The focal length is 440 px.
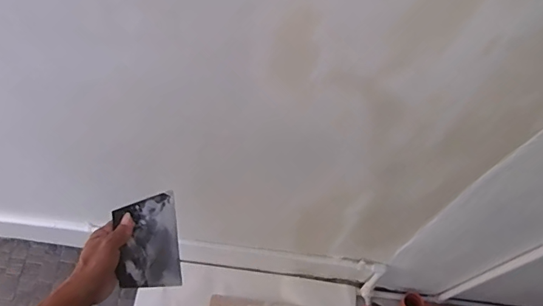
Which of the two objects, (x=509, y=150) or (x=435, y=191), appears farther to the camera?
(x=435, y=191)

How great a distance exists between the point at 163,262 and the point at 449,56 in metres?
0.482

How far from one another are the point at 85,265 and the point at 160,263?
12.9 centimetres

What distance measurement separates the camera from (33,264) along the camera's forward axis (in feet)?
5.003

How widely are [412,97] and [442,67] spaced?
0.066 m

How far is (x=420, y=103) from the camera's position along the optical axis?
1.862ft

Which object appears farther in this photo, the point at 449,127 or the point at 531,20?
the point at 449,127

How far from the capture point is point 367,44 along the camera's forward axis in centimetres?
49.8

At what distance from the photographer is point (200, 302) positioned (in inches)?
58.13

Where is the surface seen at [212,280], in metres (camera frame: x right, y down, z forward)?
(-0.208, 0.444, 1.511)

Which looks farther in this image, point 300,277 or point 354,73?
point 300,277

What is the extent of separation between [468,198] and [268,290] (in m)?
0.880

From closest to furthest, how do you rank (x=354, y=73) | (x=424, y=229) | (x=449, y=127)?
1. (x=354, y=73)
2. (x=449, y=127)
3. (x=424, y=229)

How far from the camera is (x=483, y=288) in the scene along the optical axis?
1.399 m

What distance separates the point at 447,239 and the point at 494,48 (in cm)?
61.4

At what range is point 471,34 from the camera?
45.6cm

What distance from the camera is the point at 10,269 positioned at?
150.7cm

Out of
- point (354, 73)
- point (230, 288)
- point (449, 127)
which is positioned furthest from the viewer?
point (230, 288)

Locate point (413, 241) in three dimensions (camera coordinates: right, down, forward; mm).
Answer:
(320, 203, 1034)

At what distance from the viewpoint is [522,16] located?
42.5 cm

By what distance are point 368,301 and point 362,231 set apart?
54.2 centimetres

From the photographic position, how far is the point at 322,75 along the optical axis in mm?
550

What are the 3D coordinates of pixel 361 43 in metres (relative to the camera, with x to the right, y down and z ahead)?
(0.095, -0.117, 0.497)
